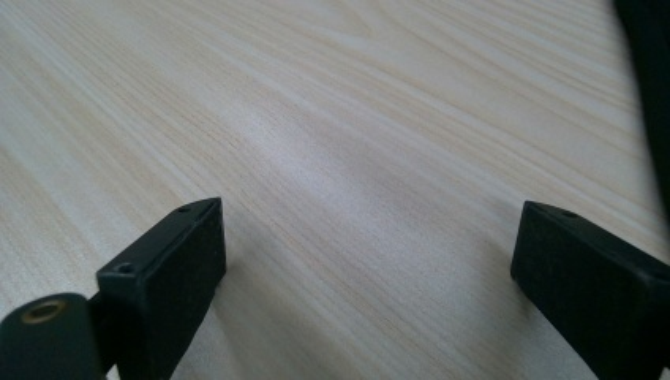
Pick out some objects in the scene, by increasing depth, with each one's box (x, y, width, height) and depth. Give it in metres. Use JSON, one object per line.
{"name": "black object", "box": [0, 198, 226, 182], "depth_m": 0.062}
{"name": "black object", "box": [512, 0, 158, 380], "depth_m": 0.070}

